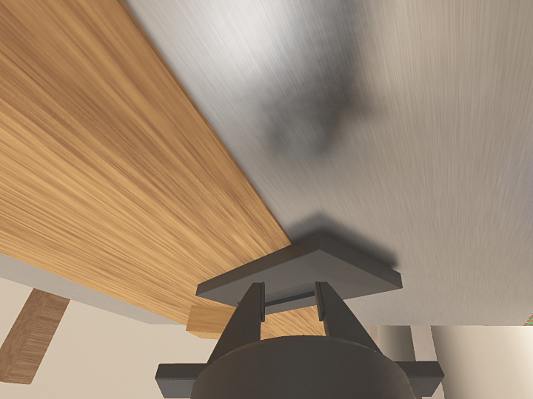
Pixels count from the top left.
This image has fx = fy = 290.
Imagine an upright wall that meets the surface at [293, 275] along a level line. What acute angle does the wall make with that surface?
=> 90 deg
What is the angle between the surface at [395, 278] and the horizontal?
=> 90 deg
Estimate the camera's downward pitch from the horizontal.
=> 34 deg
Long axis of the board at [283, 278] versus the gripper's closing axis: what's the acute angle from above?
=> 51 deg
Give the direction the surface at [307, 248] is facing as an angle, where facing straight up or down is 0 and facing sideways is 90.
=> 89 deg
